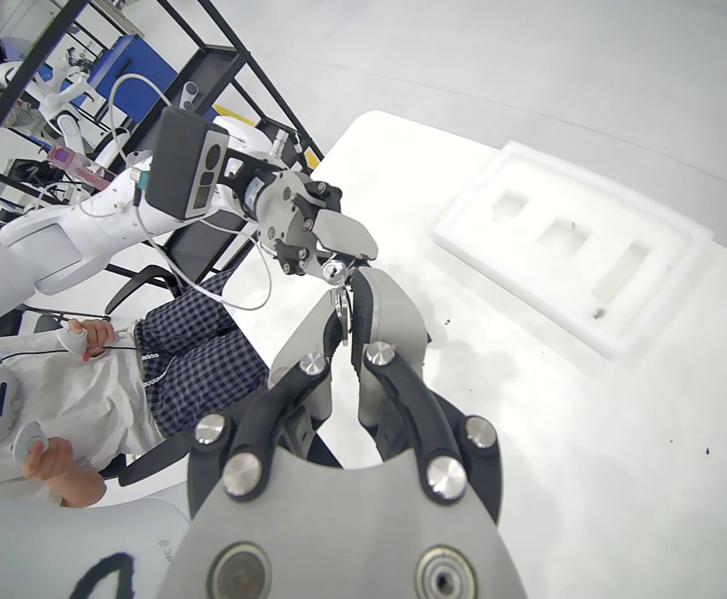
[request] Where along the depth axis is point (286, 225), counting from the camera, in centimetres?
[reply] Approx. 24.4 cm
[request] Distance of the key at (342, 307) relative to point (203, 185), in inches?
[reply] Approx. 5.9 in
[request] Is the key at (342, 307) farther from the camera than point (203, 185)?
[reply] No
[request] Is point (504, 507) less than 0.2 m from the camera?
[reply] No
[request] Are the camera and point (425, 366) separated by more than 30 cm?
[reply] Yes
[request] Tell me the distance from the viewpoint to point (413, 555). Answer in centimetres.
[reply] Approx. 4.7 cm
